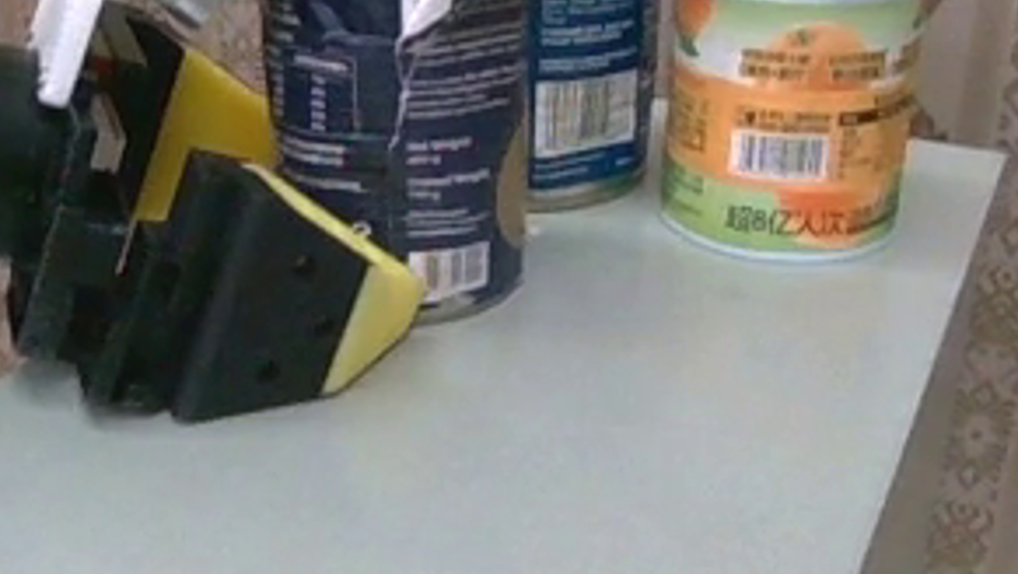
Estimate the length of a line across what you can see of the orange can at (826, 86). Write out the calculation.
Real span ≈ 7.1 cm
Opposite edges: (670, 74), (914, 94)
Apparent span = √((914 - 670)² + (94 - 74)²) = 245 px
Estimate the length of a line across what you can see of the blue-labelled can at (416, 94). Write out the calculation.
Real span ≈ 6.9 cm
Opposite edges: (268, 90), (523, 97)
Apparent span = √((523 - 268)² + (97 - 90)²) = 255 px
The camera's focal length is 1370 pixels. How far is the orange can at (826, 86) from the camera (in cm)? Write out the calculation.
Depth = focal length × real span / apparent span = 1370 × 7.1 / 245 = 39.7 cm
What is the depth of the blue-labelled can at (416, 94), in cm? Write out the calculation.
Depth = focal length × real span / apparent span = 1370 × 6.9 / 255 = 37.1 cm
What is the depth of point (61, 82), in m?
0.33
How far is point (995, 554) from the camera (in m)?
0.72
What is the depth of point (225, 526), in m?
0.29
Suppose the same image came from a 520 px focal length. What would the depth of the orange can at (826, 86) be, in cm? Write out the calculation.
Depth = focal length × real span / apparent span = 520 × 7.1 / 245 = 15.1 cm
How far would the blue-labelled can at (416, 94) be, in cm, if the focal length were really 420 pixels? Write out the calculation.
Depth = focal length × real span / apparent span = 420 × 6.9 / 255 = 11.4 cm
